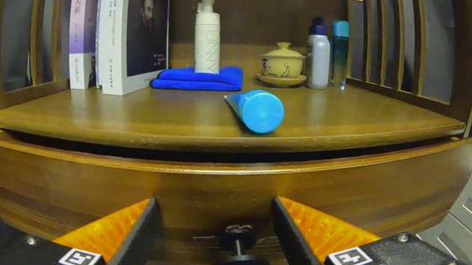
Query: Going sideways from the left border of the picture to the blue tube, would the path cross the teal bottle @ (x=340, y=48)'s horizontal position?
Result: no
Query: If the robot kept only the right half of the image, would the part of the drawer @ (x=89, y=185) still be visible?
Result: no
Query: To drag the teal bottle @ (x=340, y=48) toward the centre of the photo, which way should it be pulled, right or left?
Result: left
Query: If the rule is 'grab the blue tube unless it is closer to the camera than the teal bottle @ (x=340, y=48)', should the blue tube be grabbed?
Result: no
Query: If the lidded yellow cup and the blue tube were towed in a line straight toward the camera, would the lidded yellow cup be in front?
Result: no
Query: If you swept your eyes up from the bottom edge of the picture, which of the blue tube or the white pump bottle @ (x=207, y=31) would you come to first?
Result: the blue tube
